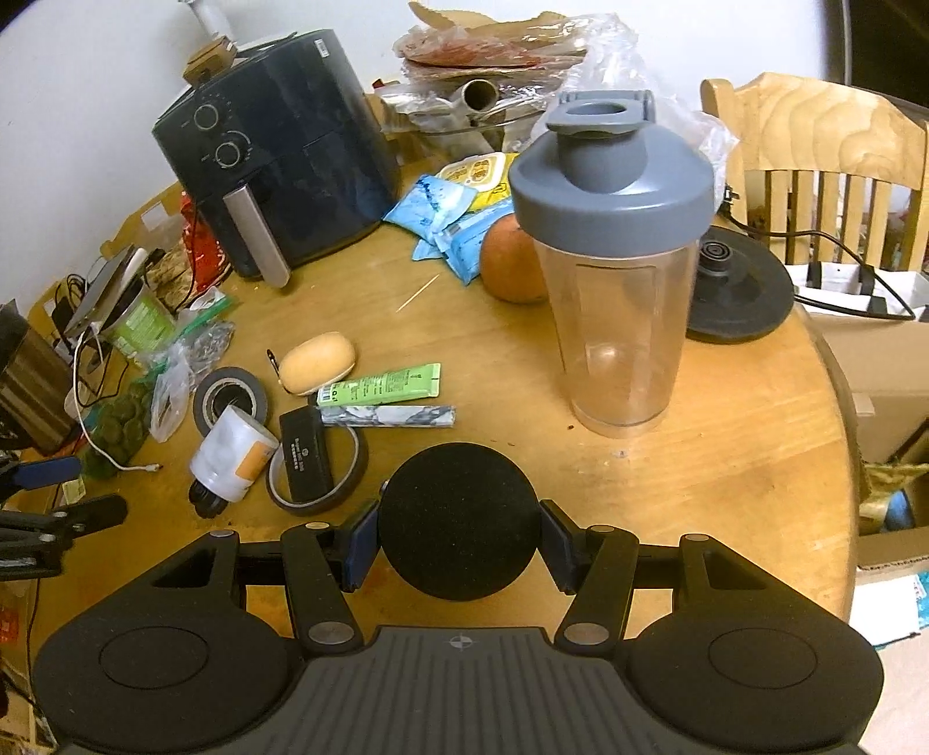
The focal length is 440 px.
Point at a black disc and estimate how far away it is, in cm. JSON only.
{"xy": [459, 525], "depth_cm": 12.6}
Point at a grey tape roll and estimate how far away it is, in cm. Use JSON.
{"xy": [227, 386], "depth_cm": 35.3}
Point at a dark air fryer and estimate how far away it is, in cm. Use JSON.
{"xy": [278, 150], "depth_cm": 40.2}
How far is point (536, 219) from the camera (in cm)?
15.9
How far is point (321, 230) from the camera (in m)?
0.494
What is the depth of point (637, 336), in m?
0.196
